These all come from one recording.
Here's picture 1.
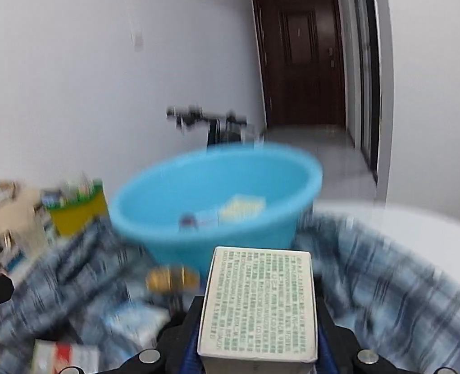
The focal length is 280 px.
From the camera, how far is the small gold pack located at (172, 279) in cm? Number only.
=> 26.6
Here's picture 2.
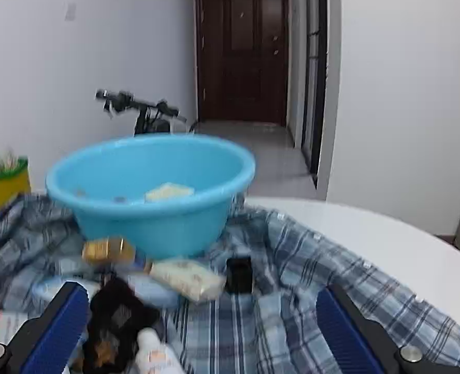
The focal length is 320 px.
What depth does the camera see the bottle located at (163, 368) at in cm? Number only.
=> 22.6
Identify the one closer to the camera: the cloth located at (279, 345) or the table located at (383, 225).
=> cloth
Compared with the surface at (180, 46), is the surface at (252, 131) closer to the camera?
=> no
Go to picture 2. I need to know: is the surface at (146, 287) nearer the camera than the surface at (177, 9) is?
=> yes
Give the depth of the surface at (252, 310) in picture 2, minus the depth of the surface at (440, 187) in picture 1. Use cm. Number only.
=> -95.8
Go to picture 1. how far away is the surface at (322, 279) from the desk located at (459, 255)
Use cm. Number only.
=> 25.3
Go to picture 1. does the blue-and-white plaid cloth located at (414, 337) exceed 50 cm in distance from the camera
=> no
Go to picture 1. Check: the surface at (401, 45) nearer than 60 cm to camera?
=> no
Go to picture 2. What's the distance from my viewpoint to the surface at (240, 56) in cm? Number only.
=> 387.8
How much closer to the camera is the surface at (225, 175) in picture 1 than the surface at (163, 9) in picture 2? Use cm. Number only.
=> 192.4
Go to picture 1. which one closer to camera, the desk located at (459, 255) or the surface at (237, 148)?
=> desk located at (459, 255)
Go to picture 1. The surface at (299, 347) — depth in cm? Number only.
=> 8.0
